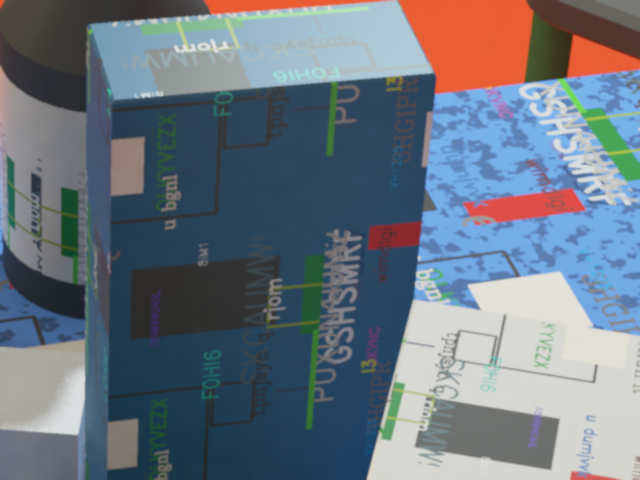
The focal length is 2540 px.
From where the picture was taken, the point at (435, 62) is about 240 cm away.
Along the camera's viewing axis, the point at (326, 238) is 69 cm out.
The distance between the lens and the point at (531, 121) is 98 cm.
